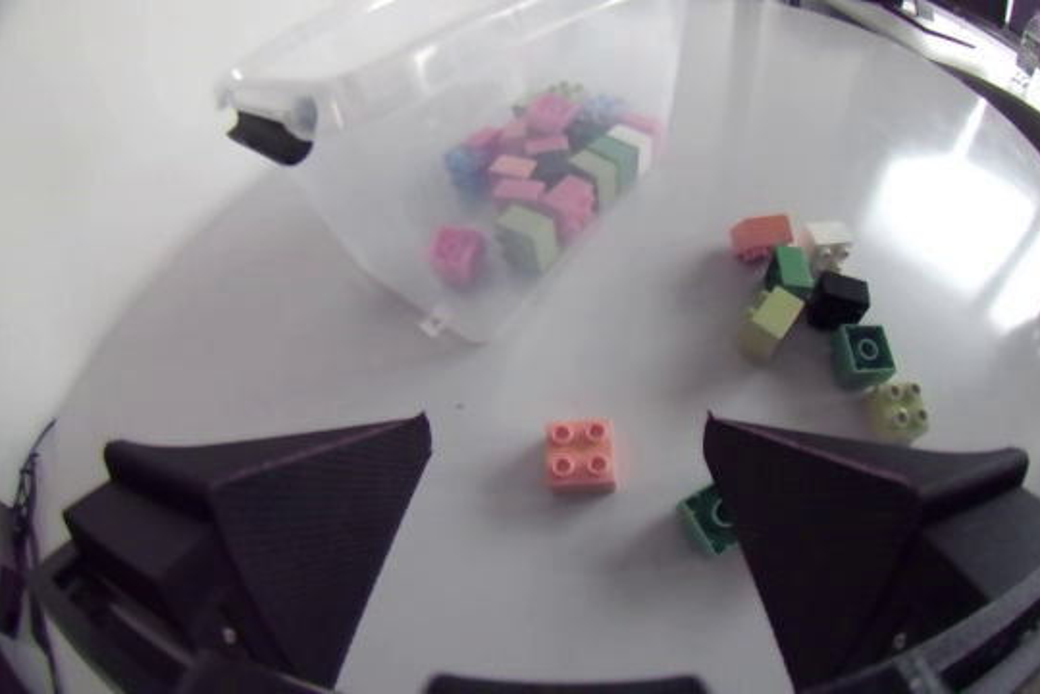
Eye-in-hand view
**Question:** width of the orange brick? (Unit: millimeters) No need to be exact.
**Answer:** About 32 mm.

